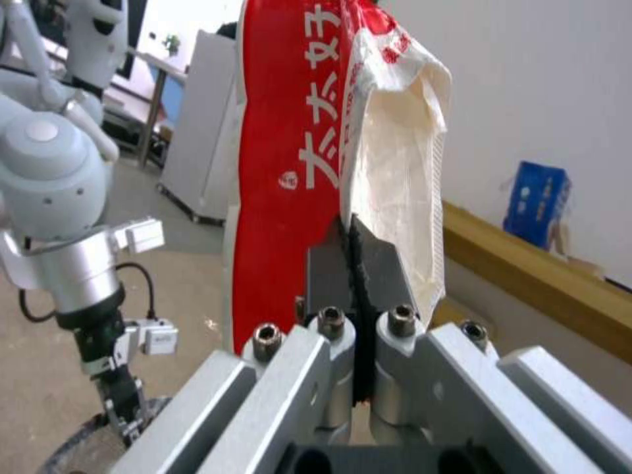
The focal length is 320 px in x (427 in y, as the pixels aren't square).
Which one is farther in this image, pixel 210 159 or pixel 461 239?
pixel 210 159

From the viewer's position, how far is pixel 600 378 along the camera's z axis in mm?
1729

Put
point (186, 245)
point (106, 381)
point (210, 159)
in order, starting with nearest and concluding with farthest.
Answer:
point (106, 381), point (186, 245), point (210, 159)

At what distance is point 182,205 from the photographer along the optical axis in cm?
255.6

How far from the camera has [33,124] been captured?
0.320 meters

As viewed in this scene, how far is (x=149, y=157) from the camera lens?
10.762 ft

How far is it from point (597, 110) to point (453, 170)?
0.770 meters

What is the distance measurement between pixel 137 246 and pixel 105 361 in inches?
4.25

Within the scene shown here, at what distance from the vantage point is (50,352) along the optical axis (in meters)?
0.886

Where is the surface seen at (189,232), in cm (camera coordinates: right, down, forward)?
(-87.9, -1.6, 221.0)

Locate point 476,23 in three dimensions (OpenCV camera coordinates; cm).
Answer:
(104.8, -103.8, 208.4)

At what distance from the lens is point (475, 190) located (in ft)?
6.852

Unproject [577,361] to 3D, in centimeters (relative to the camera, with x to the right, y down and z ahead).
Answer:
(146.0, 53.2, 178.3)

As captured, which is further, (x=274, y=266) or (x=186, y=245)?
(x=186, y=245)

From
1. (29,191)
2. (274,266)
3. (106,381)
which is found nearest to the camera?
(274,266)

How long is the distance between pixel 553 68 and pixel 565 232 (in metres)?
0.760

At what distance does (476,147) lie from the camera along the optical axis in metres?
2.096

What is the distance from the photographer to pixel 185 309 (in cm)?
137.2

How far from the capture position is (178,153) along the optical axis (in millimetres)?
2533

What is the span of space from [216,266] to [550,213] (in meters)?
1.792

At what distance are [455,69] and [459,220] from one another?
0.852 meters

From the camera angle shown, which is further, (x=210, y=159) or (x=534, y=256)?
(x=210, y=159)

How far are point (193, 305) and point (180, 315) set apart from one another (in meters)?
0.112
